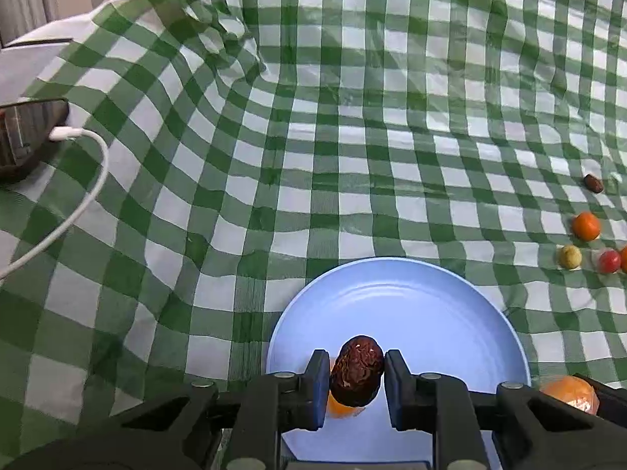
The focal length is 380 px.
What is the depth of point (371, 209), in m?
0.378
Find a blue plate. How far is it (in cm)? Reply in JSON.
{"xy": [418, 309], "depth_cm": 30.8}
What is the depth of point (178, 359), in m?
0.238
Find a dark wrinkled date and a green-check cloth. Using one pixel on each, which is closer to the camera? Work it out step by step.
Dark wrinkled date: at (357, 371), depth ≈ 13.4 cm
Green-check cloth: at (300, 102), depth ≈ 46.7 cm
Depths: 13.4 < 46.7
Closer to the camera: dark wrinkled date
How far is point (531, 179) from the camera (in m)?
0.452
